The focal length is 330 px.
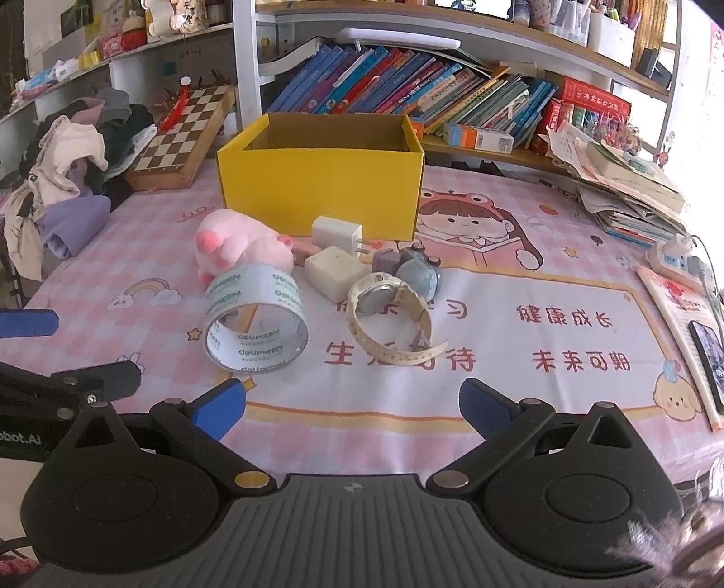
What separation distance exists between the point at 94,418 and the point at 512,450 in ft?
0.34

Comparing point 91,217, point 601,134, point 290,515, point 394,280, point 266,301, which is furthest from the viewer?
point 601,134

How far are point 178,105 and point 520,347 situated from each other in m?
0.76

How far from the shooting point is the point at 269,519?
4.5cm

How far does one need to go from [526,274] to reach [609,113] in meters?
0.61

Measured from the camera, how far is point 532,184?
1.977ft

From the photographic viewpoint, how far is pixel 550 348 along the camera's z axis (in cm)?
29.6

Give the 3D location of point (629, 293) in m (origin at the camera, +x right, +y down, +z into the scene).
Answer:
(0.401, -0.011, 0.362)

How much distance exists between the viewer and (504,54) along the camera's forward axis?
2.037ft

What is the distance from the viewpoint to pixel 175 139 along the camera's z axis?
0.54 metres

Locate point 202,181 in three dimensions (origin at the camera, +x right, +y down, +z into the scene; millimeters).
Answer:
(-275, -225, 562)

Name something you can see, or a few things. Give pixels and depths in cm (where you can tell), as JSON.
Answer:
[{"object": "power strip", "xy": [673, 262]}, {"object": "open yellow box", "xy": [319, 181], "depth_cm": 36.5}, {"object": "phone", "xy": [708, 358]}, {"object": "pink plush toy", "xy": [235, 249], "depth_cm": 30.6}, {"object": "small grey-blue clock", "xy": [419, 272], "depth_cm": 30.9}, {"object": "shelf", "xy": [520, 157], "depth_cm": 61.2}]

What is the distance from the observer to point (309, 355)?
0.29 meters

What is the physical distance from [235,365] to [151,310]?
0.466ft

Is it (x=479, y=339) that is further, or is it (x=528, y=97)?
(x=528, y=97)

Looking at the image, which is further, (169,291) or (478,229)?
(478,229)

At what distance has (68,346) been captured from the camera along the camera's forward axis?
0.28 meters

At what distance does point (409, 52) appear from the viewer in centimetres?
54.7
